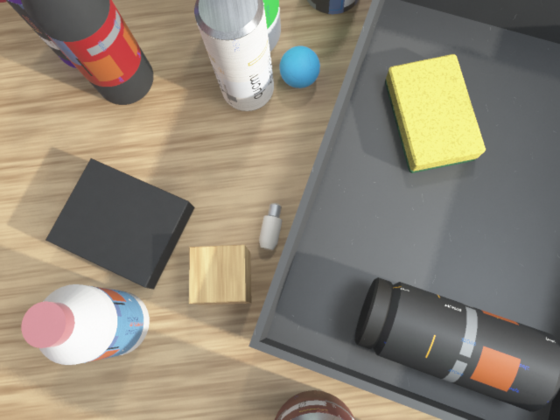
[request] checking depth order, the ball @ <299, 66> or the can @ <238, 50> nearer the camera?
[reply] The can
[request] Who is nearer to the camera, the jar @ <460, 344> or the sponge @ <433, 114>?
[reply] The jar
[request] How far off is the can @ <238, 50> from the sponge @ <433, 114>?
[reply] Around 0.191 m
[request] Distance of the jar @ <460, 344> relative to the ball @ <299, 66>?
[reply] Around 0.279 m
[request] Could you estimate how far the spot at <525, 107> is from the camera?
[reply] Around 0.467 m
